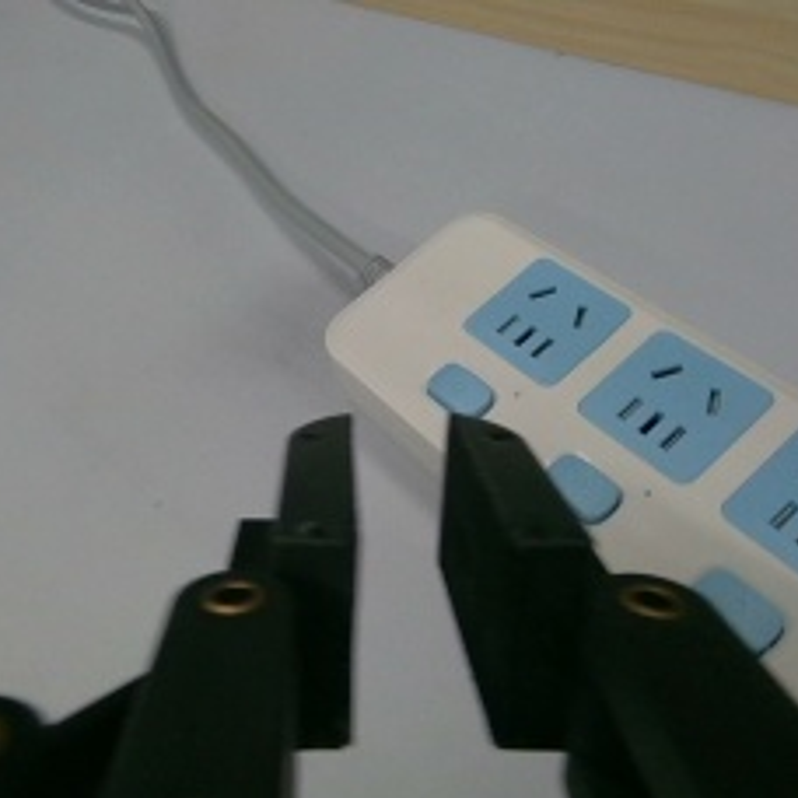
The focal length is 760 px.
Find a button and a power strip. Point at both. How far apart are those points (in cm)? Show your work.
Button: pixel (593, 495), depth ≈ 18.1 cm
Power strip: pixel (740, 498), depth ≈ 17.3 cm
Offset across the image ≈ 3.1 cm
Depth offset = 18.1 - 17.3 = 0.8 cm
Straight-line distance = √(offset across the image² + depth offset²) = √(3.1² + 0.8²) = 3.2 cm
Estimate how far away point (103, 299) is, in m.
0.312
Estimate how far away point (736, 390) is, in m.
0.186
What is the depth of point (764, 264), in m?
0.235
